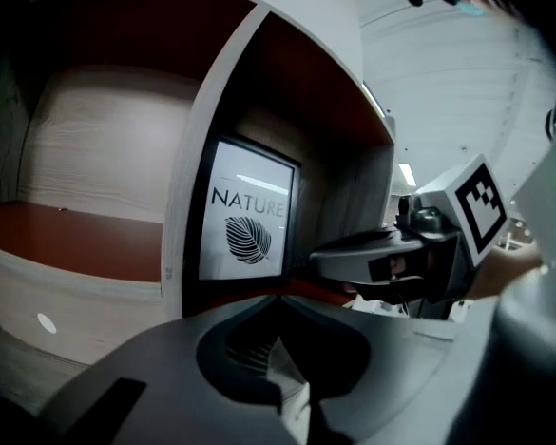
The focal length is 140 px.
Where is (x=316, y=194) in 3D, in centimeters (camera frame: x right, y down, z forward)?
(8.2, -5.9, 29.2)

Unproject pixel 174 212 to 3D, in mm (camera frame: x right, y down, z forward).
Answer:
(-48, -5, 57)

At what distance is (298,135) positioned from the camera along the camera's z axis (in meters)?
0.243

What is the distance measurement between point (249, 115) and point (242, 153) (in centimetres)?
7.1

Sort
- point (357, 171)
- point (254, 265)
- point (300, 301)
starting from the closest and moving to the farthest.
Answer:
1. point (300, 301)
2. point (254, 265)
3. point (357, 171)

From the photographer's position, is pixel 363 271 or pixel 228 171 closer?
pixel 363 271

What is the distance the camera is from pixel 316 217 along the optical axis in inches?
11.93

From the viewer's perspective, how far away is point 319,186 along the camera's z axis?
293mm

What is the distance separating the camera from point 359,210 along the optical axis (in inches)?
9.32

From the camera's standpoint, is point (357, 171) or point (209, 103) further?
point (357, 171)

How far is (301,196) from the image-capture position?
27.2 centimetres

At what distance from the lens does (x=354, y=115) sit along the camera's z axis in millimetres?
162

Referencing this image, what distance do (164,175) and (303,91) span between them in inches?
8.18

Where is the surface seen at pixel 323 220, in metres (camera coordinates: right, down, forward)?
(0.098, -0.005, 0.299)

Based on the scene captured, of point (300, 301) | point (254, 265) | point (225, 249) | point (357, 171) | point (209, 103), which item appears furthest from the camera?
point (357, 171)

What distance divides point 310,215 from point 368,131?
185 mm

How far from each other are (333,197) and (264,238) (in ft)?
0.572

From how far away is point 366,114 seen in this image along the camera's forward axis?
15.1cm

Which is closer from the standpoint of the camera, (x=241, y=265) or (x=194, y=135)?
(x=194, y=135)

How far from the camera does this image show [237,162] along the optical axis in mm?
177

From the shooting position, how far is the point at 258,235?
19.8 centimetres

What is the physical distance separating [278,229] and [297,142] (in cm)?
16.5

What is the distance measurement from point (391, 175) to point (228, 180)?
250 mm
